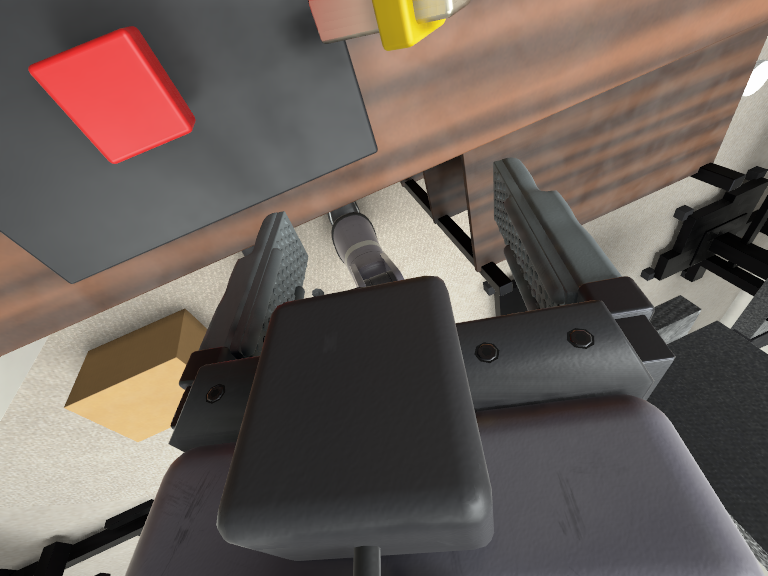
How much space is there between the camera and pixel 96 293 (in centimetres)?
26.8

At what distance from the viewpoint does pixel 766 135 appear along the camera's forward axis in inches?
60.38

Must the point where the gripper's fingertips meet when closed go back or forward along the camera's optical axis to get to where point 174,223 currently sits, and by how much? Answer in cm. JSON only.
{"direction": "forward", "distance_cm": 2.2}

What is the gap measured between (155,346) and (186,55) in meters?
1.147

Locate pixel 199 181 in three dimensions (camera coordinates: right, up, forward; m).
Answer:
(-0.091, 0.053, 0.167)

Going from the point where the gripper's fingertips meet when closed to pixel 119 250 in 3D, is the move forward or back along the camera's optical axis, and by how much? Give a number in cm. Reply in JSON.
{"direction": "forward", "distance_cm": 2.1}

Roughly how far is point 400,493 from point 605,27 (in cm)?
36.2

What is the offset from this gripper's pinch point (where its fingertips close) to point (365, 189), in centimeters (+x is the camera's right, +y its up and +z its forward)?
(-1.9, 4.9, 13.0)

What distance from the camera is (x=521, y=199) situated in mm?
116

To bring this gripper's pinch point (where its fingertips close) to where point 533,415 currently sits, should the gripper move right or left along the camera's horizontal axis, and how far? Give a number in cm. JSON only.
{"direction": "right", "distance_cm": 2.2}

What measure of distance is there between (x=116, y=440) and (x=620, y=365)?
6.351 ft

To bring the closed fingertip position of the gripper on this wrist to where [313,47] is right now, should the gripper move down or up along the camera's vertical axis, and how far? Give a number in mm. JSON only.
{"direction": "up", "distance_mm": 71}

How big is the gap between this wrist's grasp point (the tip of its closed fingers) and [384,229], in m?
1.066

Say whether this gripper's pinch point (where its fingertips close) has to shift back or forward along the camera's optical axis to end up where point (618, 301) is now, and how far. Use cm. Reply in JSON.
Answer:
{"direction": "back", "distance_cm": 7.6}

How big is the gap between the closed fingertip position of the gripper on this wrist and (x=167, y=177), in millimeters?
109

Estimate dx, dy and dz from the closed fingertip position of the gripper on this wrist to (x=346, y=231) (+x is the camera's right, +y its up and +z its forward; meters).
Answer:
(-0.111, 0.129, 0.821)

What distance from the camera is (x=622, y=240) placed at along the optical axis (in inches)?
66.45

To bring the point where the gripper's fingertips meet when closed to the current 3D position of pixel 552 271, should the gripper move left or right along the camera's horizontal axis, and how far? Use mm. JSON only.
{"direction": "right", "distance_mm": 42}

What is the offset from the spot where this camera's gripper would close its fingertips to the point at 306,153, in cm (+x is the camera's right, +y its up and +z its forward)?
(-4.3, 3.6, 2.0)

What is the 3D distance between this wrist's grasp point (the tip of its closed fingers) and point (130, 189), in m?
0.124
